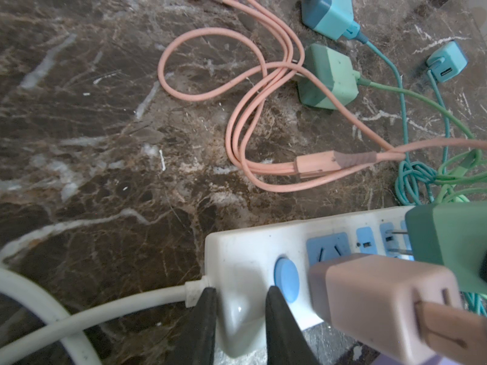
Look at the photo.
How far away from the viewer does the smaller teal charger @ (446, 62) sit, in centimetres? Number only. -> 28.9
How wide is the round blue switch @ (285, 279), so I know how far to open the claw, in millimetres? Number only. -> 13
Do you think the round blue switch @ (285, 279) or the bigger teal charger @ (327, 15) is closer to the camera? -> round blue switch
